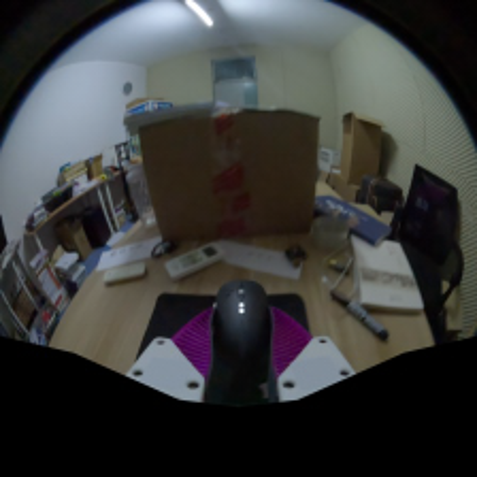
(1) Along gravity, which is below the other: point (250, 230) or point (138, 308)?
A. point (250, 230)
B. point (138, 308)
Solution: B.
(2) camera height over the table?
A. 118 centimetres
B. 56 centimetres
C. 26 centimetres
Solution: C.
